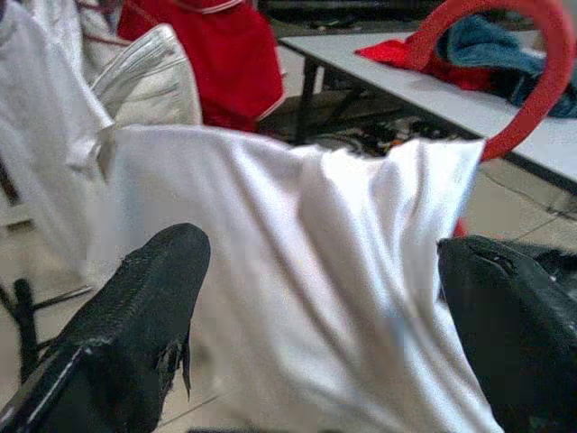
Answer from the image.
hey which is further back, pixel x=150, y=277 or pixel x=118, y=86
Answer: Pixel x=118, y=86.
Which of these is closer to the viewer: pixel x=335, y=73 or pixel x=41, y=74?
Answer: Pixel x=41, y=74.
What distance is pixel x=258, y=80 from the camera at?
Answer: Approximately 74.5 cm.
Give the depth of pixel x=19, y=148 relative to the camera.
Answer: Approximately 71.3 cm.
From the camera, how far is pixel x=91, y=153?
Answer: Approximately 63.1 cm.
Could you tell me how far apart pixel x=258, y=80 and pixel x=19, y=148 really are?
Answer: Approximately 49.0 cm.
